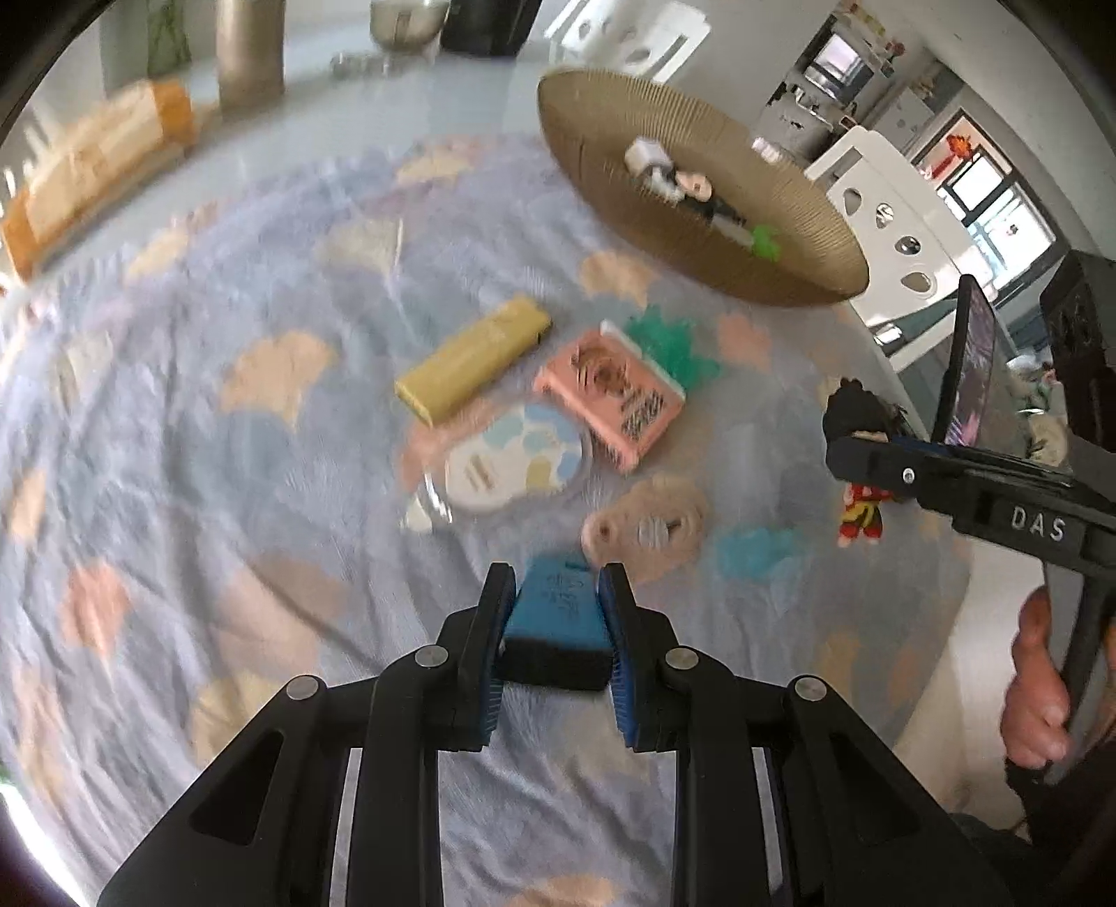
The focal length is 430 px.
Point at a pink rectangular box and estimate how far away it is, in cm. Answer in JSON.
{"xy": [614, 398], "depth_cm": 17.7}
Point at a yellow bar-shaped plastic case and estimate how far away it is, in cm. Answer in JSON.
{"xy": [470, 360], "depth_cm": 17.4}
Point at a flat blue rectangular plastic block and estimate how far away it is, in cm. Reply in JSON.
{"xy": [559, 608], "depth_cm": 10.2}
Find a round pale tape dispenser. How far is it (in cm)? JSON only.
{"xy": [512, 468], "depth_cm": 15.7}
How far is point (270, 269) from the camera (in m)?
0.171
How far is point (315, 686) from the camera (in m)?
0.064
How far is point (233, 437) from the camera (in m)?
0.141
